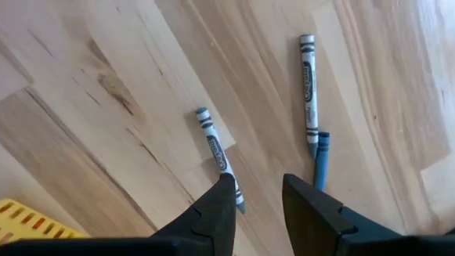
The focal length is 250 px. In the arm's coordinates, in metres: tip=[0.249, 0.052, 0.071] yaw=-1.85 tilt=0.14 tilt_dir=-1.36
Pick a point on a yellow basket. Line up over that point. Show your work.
Yellow basket: pixel (13, 222)
Where the gripper would land: (239, 133)
Offset right in the picture: about -0.144 m
Offset up in the picture: about -0.045 m
Picture right, in the arm's axes = (cos(yaw), sin(yaw)) = (cos(-1.85), sin(-1.85)) = (-0.276, -0.961)
Picture up, in the arm's axes = (-sin(yaw), cos(yaw)) = (0.961, -0.276)
Move = offset right * picture right + offset up * picture up = -0.144 * (-0.276, -0.961) + (-0.045) * (0.961, -0.276) = (-0.004, 0.151) m
Goal = tip + move = (0.249, 0.052) + (-0.004, 0.151) = (0.245, 0.203) m
Length of the move = sqrt((-0.004)^2 + 0.151^2) = 0.151 m
Lined up before the move (within 0.02 m)? 0.151 >= 0.02, so no
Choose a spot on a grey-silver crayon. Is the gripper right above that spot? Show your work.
Grey-silver crayon: pixel (204, 116)
Where the gripper would land: (239, 133)
Offset right in the picture: about -0.026 m
Offset up in the picture: about 0.014 m
Picture right, in the arm's axes = (cos(yaw), sin(yaw)) = (cos(-1.85), sin(-1.85)) = (-0.276, -0.961)
Picture up, in the arm's axes = (-sin(yaw), cos(yaw)) = (0.961, -0.276)
Move = offset right * picture right + offset up * picture up = -0.026 * (-0.276, -0.961) + 0.014 * (0.961, -0.276) = (0.021, 0.021) m
Goal = tip + move = (0.249, 0.052) + (0.021, 0.021) = (0.270, 0.073) m
Length of the move = sqrt(0.021^2 + 0.021^2) = 0.030 m
Lined up (within 0.02 m)? 0.030 >= 0.02, so no
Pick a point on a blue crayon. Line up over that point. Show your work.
Blue crayon: pixel (322, 153)
Where the gripper would land: (239, 133)
Offset right in the picture: about 0.064 m
Offset up in the picture: about -0.018 m
Picture right, in the arm's axes = (cos(yaw), sin(yaw)) = (cos(-1.85), sin(-1.85)) = (-0.276, -0.961)
Picture up, in the arm's axes = (-sin(yaw), cos(yaw)) = (0.961, -0.276)
Move = offset right * picture right + offset up * picture up = 0.064 * (-0.276, -0.961) + (-0.018) * (0.961, -0.276) = (-0.035, -0.057) m
Goal = tip + move = (0.249, 0.052) + (-0.035, -0.057) = (0.214, -0.005) m
Length of the move = sqrt((-0.035)^2 + (-0.057)^2) = 0.067 m
Lined up before the move (within 0.02 m)? 0.067 >= 0.02, so no
